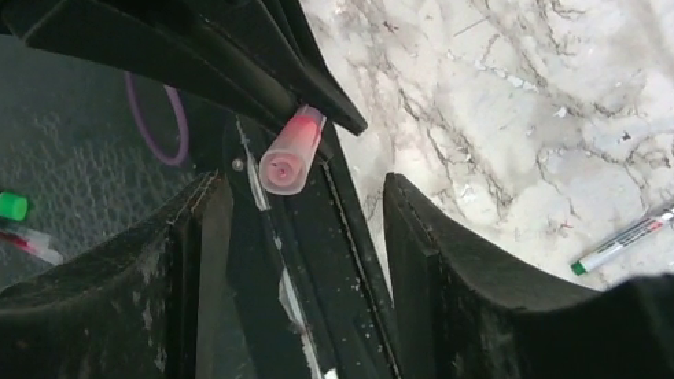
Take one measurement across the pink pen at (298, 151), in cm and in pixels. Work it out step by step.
Real span ≈ 1.2 cm
Edge pixels: (273, 143), (314, 157)
Span in pixels = √((314 - 273)² + (157 - 143)²) = 43 px
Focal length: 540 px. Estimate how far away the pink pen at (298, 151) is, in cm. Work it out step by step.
Depth = focal length × real span / span in pixels = 540 × 1.2 / 43 = 15.1 cm
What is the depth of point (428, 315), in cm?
8.0
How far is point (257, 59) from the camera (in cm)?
17.6
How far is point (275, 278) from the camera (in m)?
0.48
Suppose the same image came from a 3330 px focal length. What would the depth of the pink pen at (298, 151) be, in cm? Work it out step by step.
Depth = focal length × real span / span in pixels = 3330 × 1.2 / 43 = 92.9 cm
